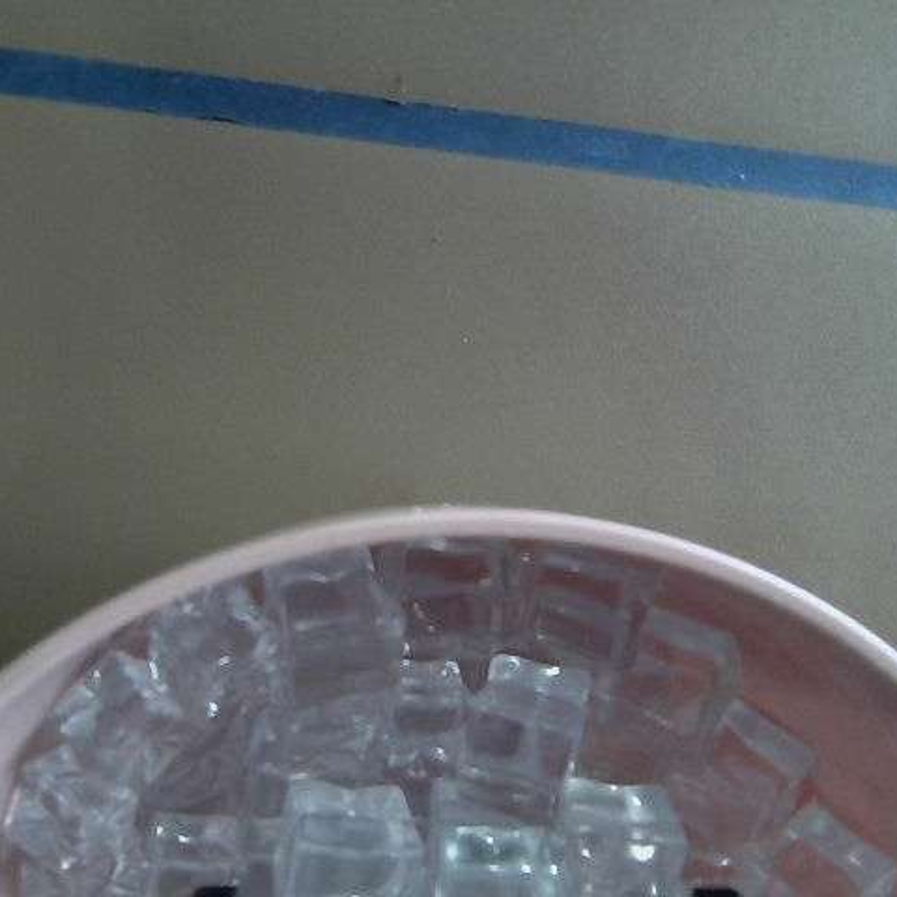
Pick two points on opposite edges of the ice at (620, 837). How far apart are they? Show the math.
Real size ≈ 2.4 cm
Opposite edges: (563, 837), (684, 837)
Apparent size = 684 − 563 = 121 px
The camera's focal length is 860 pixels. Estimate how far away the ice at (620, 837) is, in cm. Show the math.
Distance from the camera = focal length × real size / apparent size = 860 × 2.4 / 121 = 17.1 cm
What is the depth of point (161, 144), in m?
0.201
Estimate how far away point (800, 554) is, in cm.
22.4
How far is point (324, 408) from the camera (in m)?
0.212
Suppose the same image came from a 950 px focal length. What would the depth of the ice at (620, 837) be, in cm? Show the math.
Distance from the camera = focal length × real size / apparent size = 950 × 2.4 / 121 = 18.8 cm
